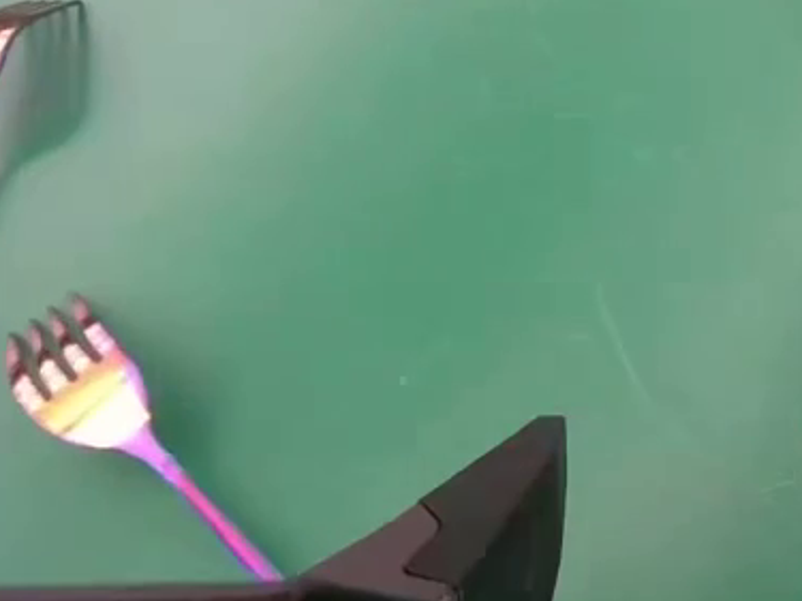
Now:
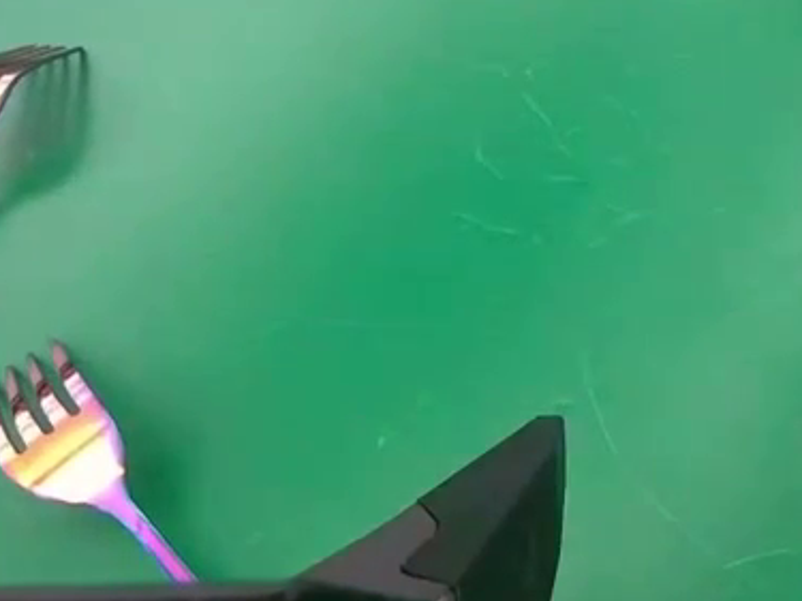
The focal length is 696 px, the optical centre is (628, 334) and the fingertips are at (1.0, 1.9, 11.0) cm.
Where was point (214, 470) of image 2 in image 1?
[238, 413]
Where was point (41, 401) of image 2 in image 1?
[65, 351]
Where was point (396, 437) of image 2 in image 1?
[418, 379]
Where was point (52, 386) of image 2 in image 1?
[74, 336]
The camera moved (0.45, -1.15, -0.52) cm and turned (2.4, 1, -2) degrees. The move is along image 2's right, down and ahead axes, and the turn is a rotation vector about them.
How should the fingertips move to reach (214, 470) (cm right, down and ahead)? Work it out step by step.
In image 1: (238, 413)
Lens distortion: small
With the camera's turn undone = (238, 413) rotated by (-2.4, -1, 2) degrees = (217, 430)
Parallax in y = 430 - 470 = -40 px
Pixels from centre = 430 - 334 = 96 px
Depth = (focal length * move down - pixels from centre * move ahead) / parallax = (696 * (-1.15) - 96 * (-0.52)) / (-40) = (-800.4 - (-49.92)) / (-40) = -750.48 / (-40) = 18.8 cm
Right of the camera = (x - centre x) * depth / focal length = (214 - 628) * 18.8 / 696 = -11.2 cm
Down from the camera = (y - centre y) * depth / focal length = (470 - 334) * 18.8 / 696 = 3.7 cm
Offset = (right, down, depth) - fingertips = (-11.2, 3.7, 18.8) - (1.0, 1.9, 11.0) = (-12.2, 1.8, 7.8) cm
Between the fingers? no
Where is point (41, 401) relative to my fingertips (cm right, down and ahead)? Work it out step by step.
In image 1: (65, 351)
Lens distortion: small
With the camera's turn undone = (65, 351) rotated by (-2.4, -1, 2) degrees = (43, 360)
Parallax in y = 360 - 401 = -41 px
Pixels from centre = 360 - 334 = 26 px
Depth = (focal length * move down - pixels from centre * move ahead) / parallax = (696 * (-1.15) - 26 * (-0.52)) / (-41) = (-800.4 - (-13.52)) / (-41) = -786.88 / (-41) = 19.2 cm
Right of the camera: about -16.4 cm
Down from the camera: about 1.9 cm
Offset = (right, down, depth) - fingertips = (-16.4, 1.9, 19.2) - (1.0, 1.9, 11.0) = (-17.4, 0.0, 8.2) cm
Between the fingers? no
